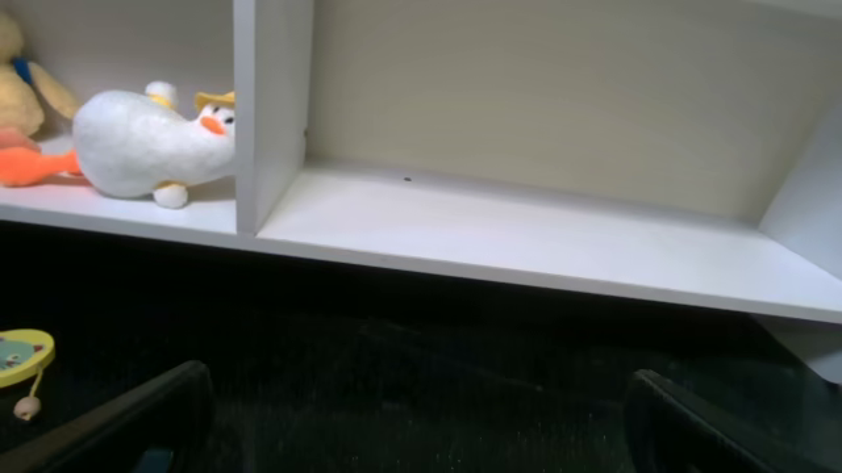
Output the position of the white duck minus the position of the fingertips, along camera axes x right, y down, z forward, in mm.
-182, -90, 193
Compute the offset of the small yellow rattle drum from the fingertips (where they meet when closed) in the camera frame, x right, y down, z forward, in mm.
-250, 37, 175
